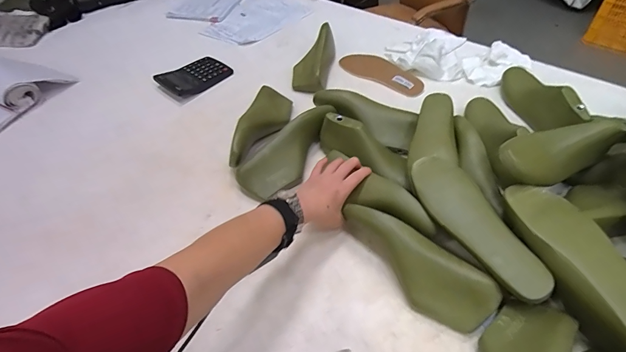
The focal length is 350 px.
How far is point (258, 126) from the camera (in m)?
0.705
